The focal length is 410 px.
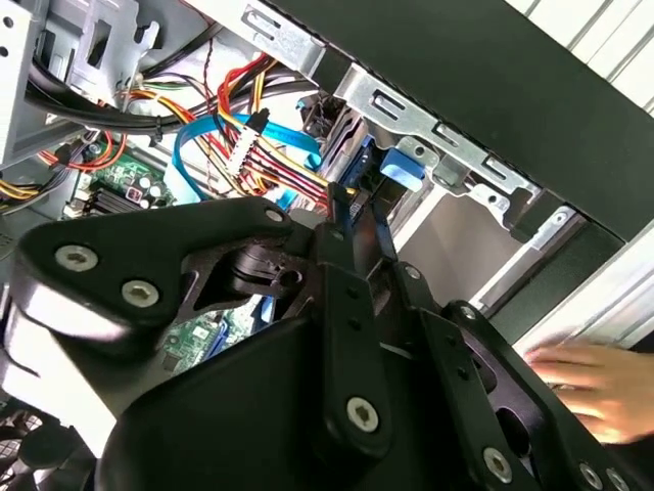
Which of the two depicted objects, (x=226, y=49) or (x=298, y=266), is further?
(x=226, y=49)

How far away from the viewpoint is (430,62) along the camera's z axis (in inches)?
4.90

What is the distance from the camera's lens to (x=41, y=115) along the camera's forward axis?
0.753ft

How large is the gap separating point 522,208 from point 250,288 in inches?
4.24

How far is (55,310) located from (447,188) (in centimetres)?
13.9

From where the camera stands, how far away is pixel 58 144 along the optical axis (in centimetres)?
26.7

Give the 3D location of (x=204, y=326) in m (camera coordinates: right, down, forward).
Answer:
(-0.115, 0.079, 0.384)

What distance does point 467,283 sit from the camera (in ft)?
0.703

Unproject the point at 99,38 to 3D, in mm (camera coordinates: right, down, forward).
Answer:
(-128, -116, 226)

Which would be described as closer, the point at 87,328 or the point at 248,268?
the point at 87,328

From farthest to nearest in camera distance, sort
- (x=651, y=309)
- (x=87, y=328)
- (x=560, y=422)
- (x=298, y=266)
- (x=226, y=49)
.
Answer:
1. (x=651, y=309)
2. (x=226, y=49)
3. (x=298, y=266)
4. (x=560, y=422)
5. (x=87, y=328)

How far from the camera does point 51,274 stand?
63 mm

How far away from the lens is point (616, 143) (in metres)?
0.134

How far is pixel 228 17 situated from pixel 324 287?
0.091 metres

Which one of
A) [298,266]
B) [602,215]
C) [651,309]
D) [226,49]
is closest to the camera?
[298,266]

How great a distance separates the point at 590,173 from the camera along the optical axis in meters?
0.139

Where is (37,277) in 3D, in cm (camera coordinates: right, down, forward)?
(-4.5, 0.5, 6.3)

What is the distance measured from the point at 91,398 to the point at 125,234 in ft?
0.098

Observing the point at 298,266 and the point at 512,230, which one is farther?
the point at 512,230

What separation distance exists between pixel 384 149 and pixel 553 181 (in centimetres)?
6.1

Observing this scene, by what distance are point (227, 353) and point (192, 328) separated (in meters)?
0.337

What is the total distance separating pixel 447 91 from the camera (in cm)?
12.8

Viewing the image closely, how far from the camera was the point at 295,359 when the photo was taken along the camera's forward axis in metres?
0.078
